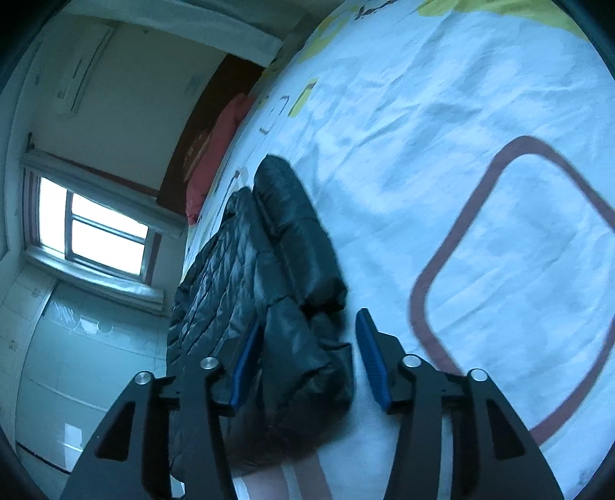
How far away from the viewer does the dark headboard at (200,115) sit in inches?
54.1 inches
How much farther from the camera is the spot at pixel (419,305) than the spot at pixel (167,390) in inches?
1.0 inches
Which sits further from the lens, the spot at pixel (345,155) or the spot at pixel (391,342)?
The spot at pixel (345,155)
